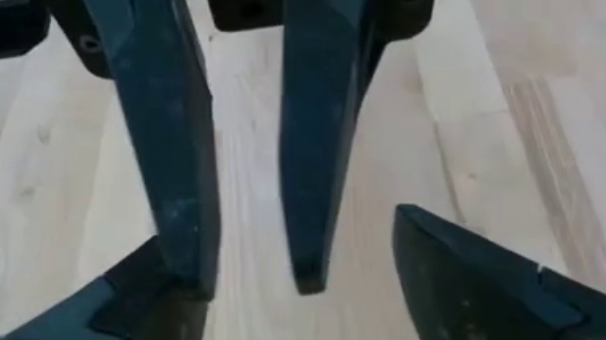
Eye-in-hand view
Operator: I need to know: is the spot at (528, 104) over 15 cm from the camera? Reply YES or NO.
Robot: YES.
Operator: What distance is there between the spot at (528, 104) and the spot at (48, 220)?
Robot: ~32.4 cm
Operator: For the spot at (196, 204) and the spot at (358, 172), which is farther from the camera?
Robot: The spot at (358, 172) is farther.
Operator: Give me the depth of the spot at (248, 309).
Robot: It's roughly 29.2 cm from the lens.
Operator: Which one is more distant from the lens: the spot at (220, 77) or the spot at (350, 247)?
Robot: The more distant is the spot at (220, 77).
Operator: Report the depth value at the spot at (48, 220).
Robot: About 34.3 cm.
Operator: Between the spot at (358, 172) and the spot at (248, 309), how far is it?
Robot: Roughly 10.5 cm.
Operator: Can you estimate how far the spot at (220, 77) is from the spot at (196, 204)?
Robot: Around 32.4 cm.
